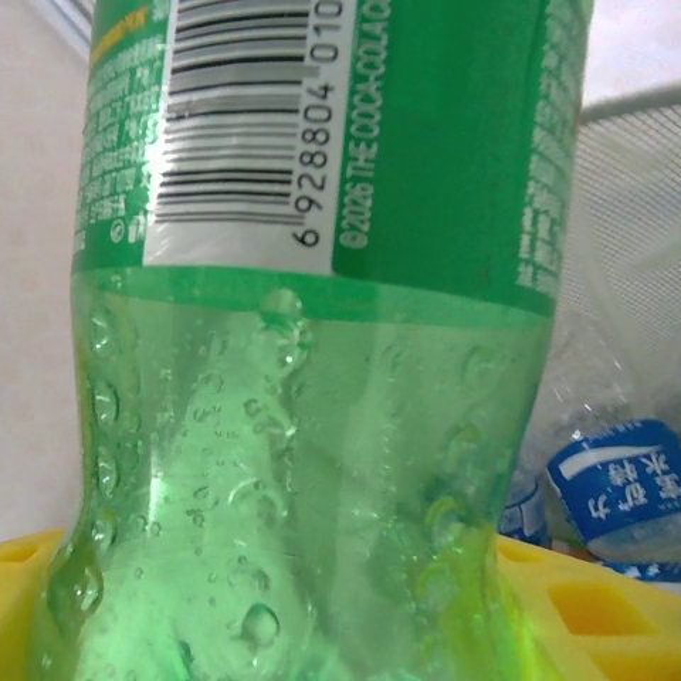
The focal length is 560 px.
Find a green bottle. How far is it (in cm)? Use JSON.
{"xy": [325, 183], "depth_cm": 6.1}
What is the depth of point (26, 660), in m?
0.07
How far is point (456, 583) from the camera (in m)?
0.07
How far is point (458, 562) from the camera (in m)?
0.07
